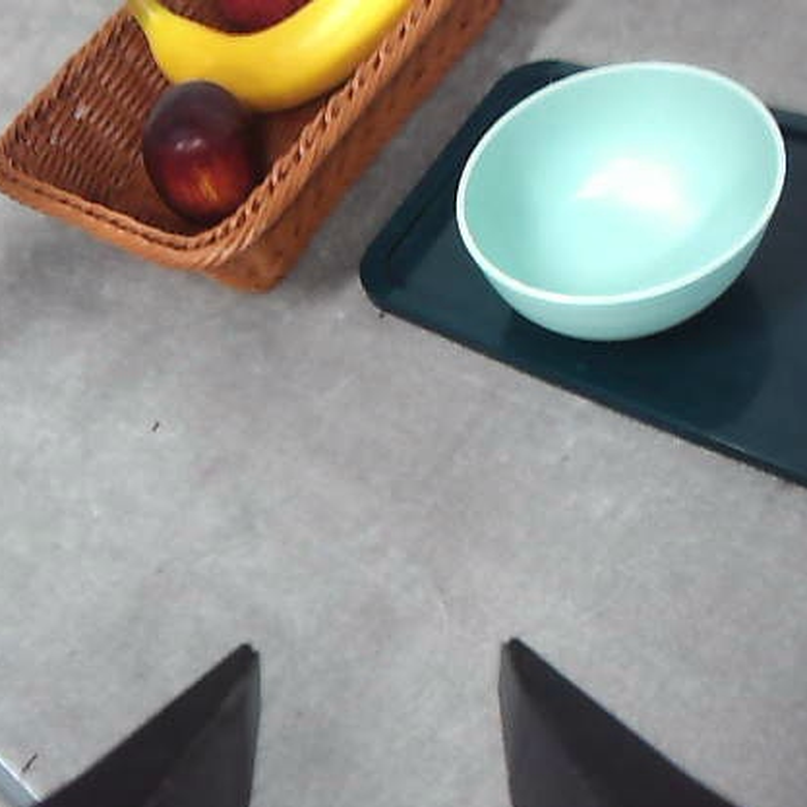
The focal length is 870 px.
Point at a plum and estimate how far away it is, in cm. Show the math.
Location: (200, 148)
Endpoints: (162, 201), (238, 100)
Size in pixels = sqrt((238 - 162)^2 + (201 - 100)^2) = 126 px
Physical size: about 6.2 cm
Depth = focal length * physical size / size in pixels = 870 * 6.2 / 126 = 42.8 cm
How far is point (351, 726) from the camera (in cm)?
32.5
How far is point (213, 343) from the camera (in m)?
0.440
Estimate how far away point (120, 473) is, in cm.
41.7
